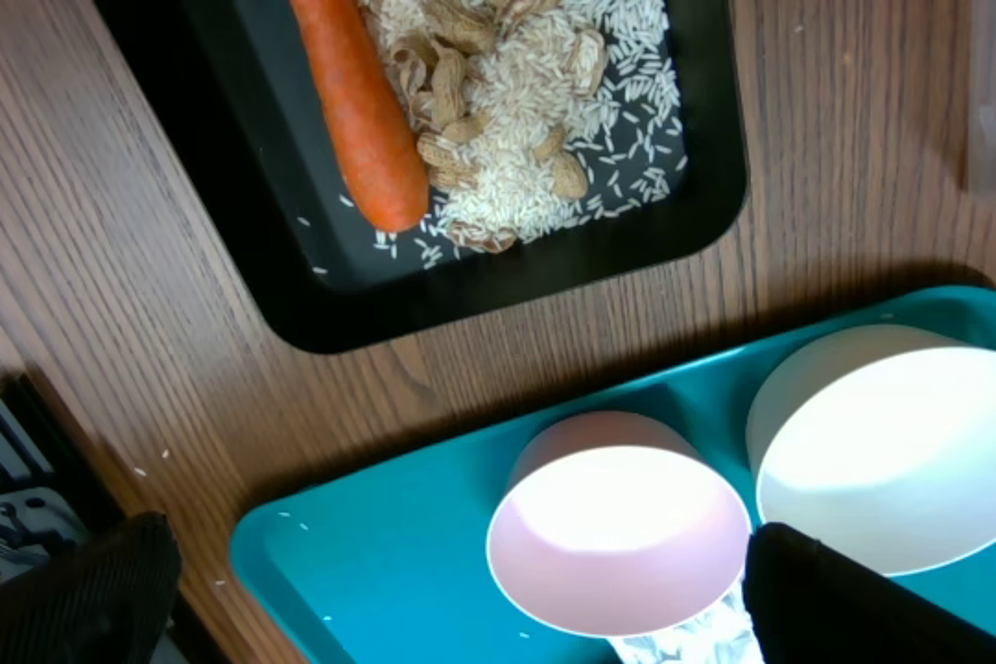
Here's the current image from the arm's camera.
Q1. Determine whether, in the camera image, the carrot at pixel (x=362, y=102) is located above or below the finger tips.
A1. The carrot at pixel (x=362, y=102) appears above the finger tips in the camera image.

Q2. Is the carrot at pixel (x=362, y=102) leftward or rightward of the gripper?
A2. My answer: left.

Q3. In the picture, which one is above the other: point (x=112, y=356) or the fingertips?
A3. In the picture, point (x=112, y=356) is above the fingertips.

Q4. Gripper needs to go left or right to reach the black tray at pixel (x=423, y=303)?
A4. For the black tray at pixel (x=423, y=303), it's left.

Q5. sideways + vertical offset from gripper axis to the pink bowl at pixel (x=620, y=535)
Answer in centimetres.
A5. To line the gripper up with the pink bowl at pixel (x=620, y=535) in its own frame, it should move 9 centimetres right and 17 centimetres down.

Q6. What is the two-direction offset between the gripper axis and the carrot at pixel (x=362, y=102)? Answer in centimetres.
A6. To center the carrot at pixel (x=362, y=102) on the tool axis, the gripper moves 4 centimetres left and 5 centimetres up.

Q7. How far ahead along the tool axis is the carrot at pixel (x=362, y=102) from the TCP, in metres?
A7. 0.16 metres from the fingertips.

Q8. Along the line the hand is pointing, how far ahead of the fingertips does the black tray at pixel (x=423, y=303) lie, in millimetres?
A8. Close to 163 millimetres.

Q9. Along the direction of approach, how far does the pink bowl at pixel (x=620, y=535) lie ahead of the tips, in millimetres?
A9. Around 172 millimetres forward.

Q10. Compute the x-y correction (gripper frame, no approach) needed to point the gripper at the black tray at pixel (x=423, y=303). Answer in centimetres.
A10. It's 2 centimetres left and 3 centimetres down in the gripper's frame.

